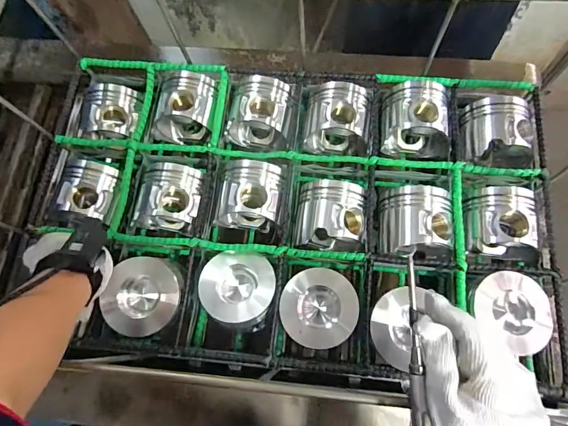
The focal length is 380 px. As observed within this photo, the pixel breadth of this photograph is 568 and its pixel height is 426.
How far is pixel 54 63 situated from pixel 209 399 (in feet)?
2.419

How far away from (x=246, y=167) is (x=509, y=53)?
112.7 cm

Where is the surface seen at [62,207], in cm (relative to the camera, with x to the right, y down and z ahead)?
(-33.8, -0.8, 59.5)

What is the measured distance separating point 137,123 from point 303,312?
1.365 ft

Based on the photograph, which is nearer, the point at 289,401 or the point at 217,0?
the point at 289,401

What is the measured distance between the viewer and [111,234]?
22.86 inches

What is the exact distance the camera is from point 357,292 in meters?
0.532

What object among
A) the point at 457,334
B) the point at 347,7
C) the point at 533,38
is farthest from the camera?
the point at 533,38

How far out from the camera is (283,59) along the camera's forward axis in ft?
2.397

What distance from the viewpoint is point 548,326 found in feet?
1.614

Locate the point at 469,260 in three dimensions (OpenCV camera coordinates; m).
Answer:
(0.322, 0.083, 0.639)

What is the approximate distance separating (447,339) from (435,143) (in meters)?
0.429

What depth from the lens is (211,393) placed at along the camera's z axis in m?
0.566

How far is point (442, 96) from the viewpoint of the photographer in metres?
0.619

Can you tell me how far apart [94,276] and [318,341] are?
297mm

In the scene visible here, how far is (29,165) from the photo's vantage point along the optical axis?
2.592ft

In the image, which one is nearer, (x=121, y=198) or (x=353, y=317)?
(x=353, y=317)

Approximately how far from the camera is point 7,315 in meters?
0.329

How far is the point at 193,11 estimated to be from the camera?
1.256 metres

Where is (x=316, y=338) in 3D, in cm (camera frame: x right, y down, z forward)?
(4.5, 17.5, 52.2)

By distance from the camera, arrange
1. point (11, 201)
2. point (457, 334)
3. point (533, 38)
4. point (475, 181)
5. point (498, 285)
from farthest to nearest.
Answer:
point (533, 38) → point (11, 201) → point (475, 181) → point (498, 285) → point (457, 334)

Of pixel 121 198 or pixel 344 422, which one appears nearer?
pixel 344 422

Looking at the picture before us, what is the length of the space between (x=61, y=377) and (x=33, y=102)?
1.844ft
